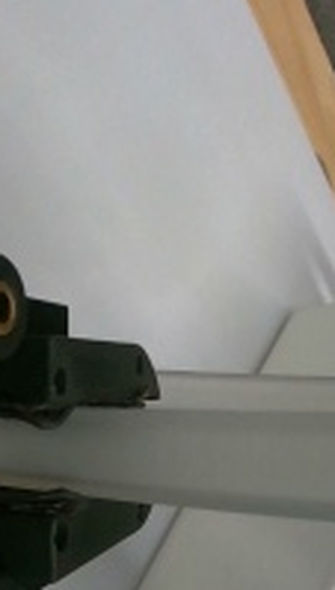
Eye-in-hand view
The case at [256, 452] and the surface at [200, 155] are 0.288 m apart.
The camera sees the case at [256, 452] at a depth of 0.069 m.
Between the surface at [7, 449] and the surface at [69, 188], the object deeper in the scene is the surface at [69, 188].
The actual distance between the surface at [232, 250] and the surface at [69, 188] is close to 0.113 m.
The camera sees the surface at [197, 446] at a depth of 0.072 m.
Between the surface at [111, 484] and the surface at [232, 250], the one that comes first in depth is the surface at [111, 484].
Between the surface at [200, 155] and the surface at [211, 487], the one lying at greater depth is the surface at [200, 155].
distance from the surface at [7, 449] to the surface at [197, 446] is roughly 0.026 m
